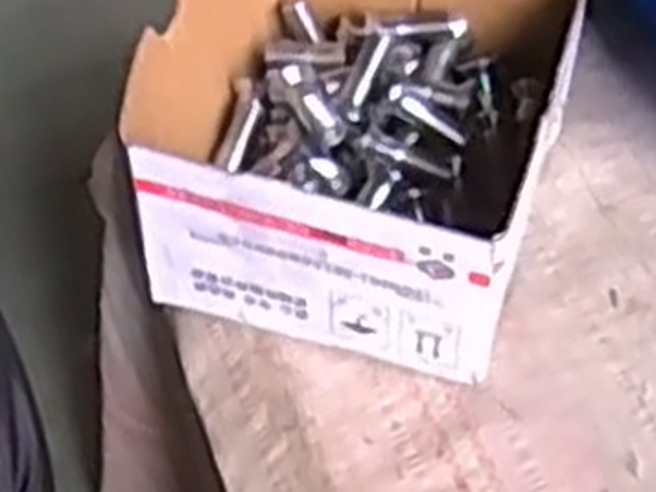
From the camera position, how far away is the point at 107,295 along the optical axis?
25.17 inches

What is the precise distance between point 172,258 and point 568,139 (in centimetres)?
18.0

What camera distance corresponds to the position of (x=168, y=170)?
0.46 m

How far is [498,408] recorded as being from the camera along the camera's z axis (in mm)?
493

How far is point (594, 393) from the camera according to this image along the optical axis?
0.50 metres

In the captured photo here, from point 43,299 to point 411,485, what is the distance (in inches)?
20.30

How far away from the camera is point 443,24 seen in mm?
552

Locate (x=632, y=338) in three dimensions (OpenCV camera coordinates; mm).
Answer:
(112, 34, 510)

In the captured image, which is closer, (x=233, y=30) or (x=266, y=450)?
(x=266, y=450)

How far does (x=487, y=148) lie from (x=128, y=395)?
23.9 cm

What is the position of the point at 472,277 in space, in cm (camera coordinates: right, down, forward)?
(4.6, 1.0, 44.6)

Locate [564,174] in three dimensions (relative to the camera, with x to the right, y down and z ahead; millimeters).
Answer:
(96, -29, 565)

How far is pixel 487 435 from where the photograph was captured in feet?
1.59

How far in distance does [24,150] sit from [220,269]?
21.59 inches

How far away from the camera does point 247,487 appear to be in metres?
0.49

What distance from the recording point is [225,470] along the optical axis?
495mm

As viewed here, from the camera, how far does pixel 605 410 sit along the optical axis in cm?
49.2

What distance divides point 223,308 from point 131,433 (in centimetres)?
19.7

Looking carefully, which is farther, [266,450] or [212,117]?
[212,117]

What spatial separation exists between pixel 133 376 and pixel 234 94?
0.17 meters
